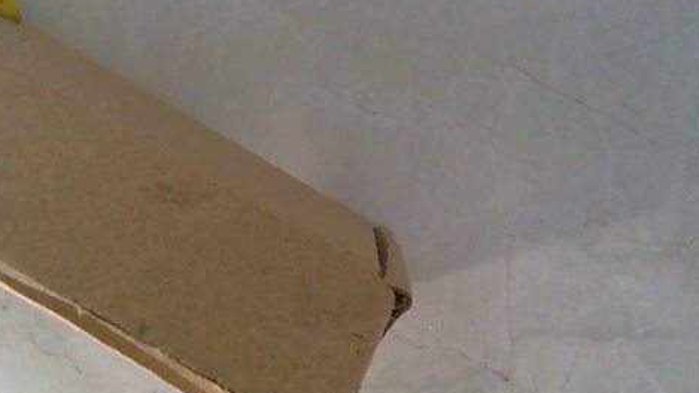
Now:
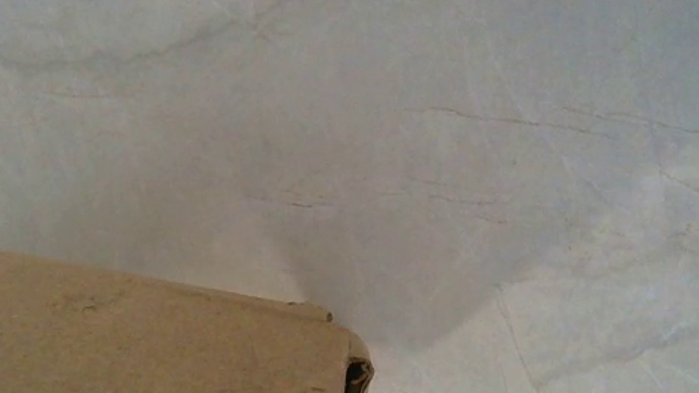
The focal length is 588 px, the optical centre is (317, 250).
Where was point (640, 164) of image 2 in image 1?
[669, 174]
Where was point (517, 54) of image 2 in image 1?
[601, 47]
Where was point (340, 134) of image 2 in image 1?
[425, 61]
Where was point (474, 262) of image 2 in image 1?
[499, 210]
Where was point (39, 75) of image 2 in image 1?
out of view
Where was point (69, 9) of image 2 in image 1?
out of view
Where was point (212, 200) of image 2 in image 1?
[289, 77]
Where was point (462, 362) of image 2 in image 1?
[455, 295]
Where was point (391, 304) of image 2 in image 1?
[412, 222]
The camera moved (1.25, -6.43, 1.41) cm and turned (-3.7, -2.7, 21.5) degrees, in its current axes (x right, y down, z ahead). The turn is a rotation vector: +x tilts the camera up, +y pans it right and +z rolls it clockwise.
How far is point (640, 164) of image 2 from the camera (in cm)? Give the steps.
Match in image 1: (669, 174)
Lens distortion: small
Corrected for the turn = (669, 174) rotated by (3.7, 2.7, -21.5) degrees = (651, -2)
Shift in y = -2 − 164 = -166 px
Pixels from centre = -2 − 250 = -252 px
Depth = (focal length × move down − pixels from centre × move ahead) ÷ shift = (588 × (-6.43) − (-252) × 1.41) ÷ (-166) = (-3780.84 − (-355.32)) ÷ (-166) = -3425.52 ÷ (-166) = 20.6 cm
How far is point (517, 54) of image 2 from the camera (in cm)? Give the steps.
Match in image 1: (601, 47)
Lens distortion: small
Corrected for the turn = (601, 47) rotated by (3.7, 2.7, -21.5) degrees = (537, -102)
Shift in y = -102 − 54 = -156 px
Pixels from centre = -102 − 250 = -352 px
Depth = (focal length × move down − pixels from centre × move ahead) ÷ shift = (588 × (-6.43) − (-352) × 1.41) ÷ (-156) = (-3780.84 − (-496.32)) ÷ (-156) = -3284.52 ÷ (-156) = 21.1 cm
